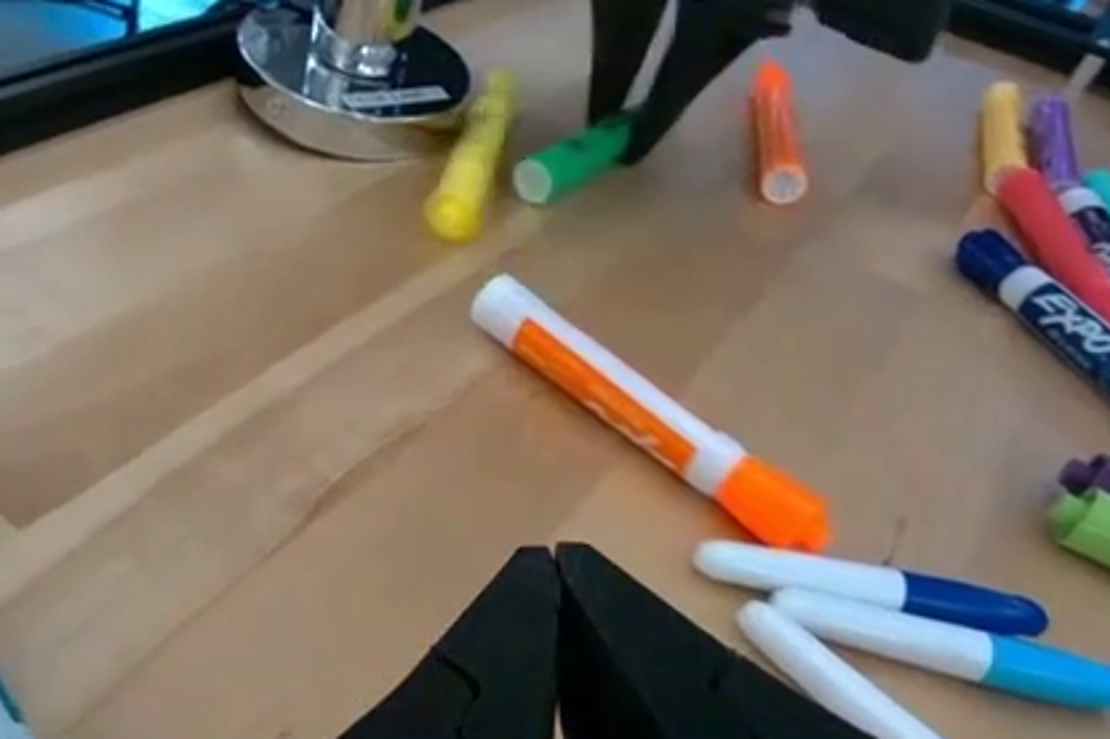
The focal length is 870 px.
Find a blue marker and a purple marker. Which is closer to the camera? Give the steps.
Blue marker: at (764, 569), depth ≈ 22.5 cm
Purple marker: at (1108, 476), depth ≈ 25.9 cm
Compare the depths: 22.5 < 25.9
Closer: blue marker
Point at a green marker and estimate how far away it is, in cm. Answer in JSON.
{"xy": [580, 158], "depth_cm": 35.7}
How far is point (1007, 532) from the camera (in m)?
0.264
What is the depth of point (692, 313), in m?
0.321
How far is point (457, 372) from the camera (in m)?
0.276
